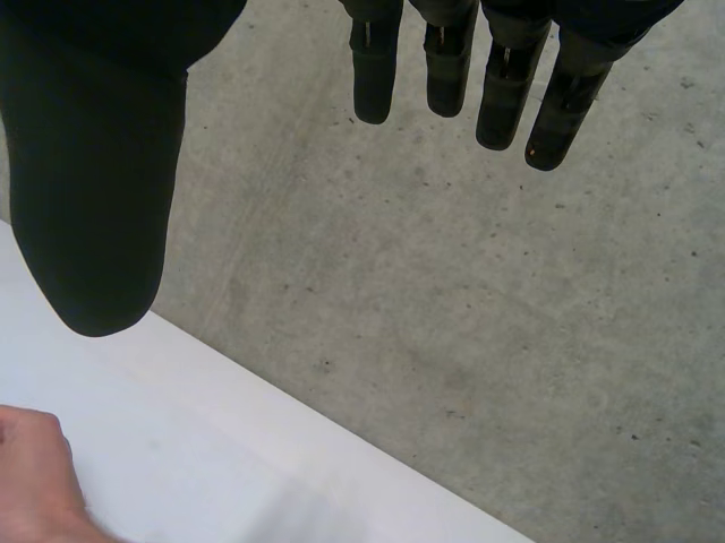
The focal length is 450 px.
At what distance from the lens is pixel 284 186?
694 mm

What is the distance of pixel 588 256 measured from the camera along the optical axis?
0.611 metres

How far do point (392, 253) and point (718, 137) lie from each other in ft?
1.470

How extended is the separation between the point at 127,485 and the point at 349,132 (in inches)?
20.53

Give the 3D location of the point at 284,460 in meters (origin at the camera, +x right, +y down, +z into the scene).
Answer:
(-0.095, 0.251, 0.577)

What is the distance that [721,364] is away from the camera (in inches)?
23.16

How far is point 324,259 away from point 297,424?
248 millimetres

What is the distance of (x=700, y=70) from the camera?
56.4 centimetres

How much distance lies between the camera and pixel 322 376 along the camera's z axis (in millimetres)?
704

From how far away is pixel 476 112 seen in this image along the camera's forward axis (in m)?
0.627

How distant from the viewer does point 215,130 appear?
71.1 centimetres

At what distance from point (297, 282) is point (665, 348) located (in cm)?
53.0

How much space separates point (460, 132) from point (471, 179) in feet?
0.223

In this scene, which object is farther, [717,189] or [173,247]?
[173,247]

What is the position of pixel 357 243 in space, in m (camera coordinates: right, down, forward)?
(-0.002, -0.036, 0.677)

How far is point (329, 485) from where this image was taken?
0.575 metres

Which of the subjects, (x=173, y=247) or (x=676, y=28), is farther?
(x=173, y=247)

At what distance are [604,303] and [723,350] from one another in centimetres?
15.9

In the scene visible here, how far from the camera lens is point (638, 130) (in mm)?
585

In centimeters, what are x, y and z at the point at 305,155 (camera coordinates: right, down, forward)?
(-8.1, -17.2, 68.4)
